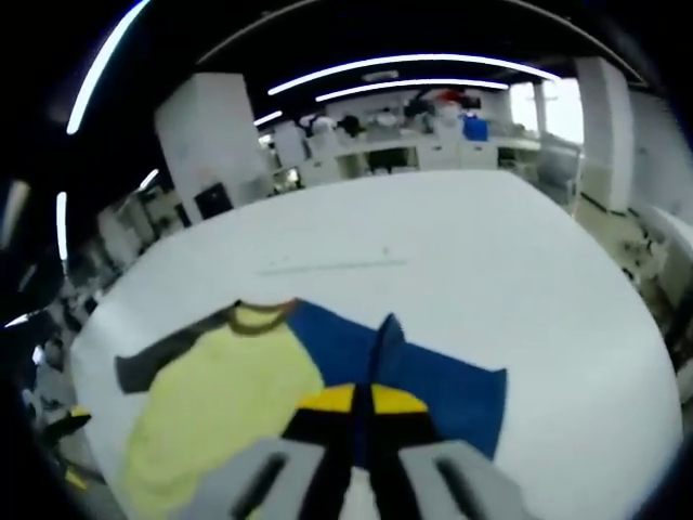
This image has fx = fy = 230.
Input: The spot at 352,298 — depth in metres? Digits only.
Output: 0.3
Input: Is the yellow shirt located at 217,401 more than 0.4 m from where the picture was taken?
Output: Nope
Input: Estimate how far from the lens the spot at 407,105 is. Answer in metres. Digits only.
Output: 4.6
